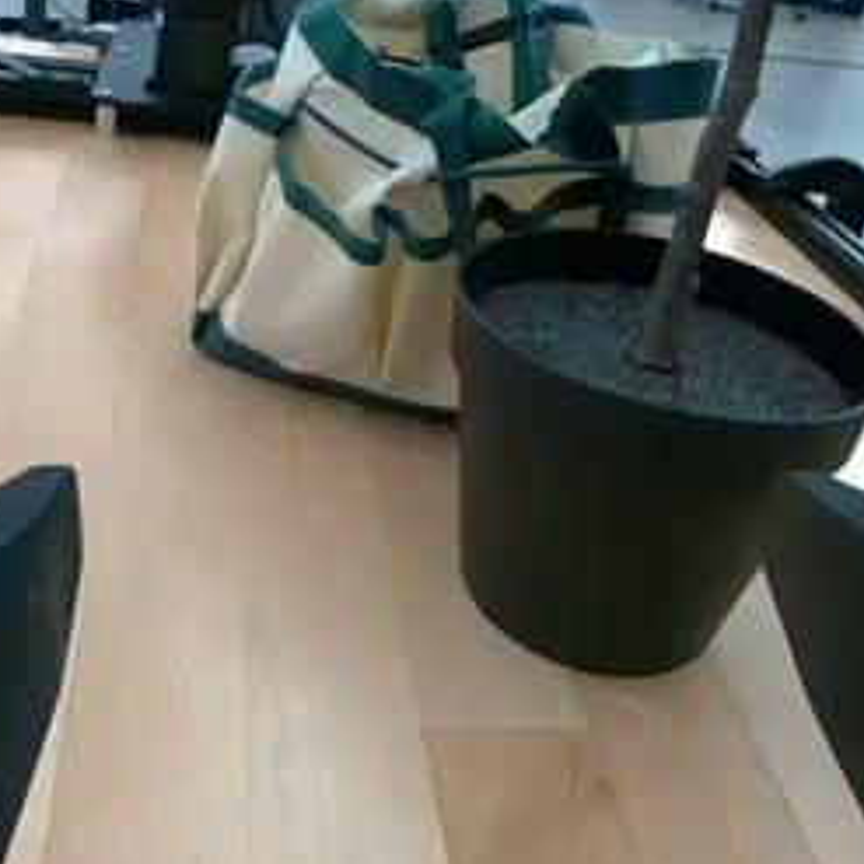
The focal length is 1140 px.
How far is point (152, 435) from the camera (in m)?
0.402
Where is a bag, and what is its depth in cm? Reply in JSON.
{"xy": [449, 124], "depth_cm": 35.3}
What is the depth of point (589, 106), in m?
0.359
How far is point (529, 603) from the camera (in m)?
0.321
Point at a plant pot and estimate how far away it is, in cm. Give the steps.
Location: (620, 487)
Edges: (463, 452), (851, 452)
Apparent span = 851 - 463 = 388 px
Real span: about 10.0 cm
Depth = focal length * real span / apparent span = 1140 * 10.0 / 388 = 29.4 cm
